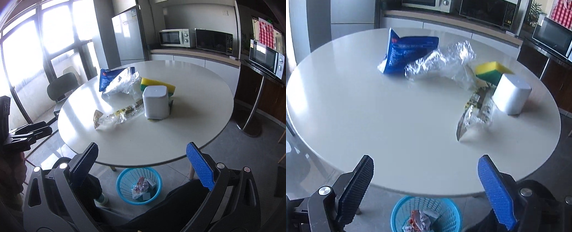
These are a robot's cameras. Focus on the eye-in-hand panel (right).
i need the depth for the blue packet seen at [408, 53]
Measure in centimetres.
Estimated at 37.1 centimetres.

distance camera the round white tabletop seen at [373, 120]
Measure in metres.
Its depth is about 0.244 metres.

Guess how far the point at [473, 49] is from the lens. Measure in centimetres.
Its depth is about 61.2 centimetres.

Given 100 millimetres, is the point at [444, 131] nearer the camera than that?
no

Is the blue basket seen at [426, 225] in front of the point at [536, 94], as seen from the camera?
no

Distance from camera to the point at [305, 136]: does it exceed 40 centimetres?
no

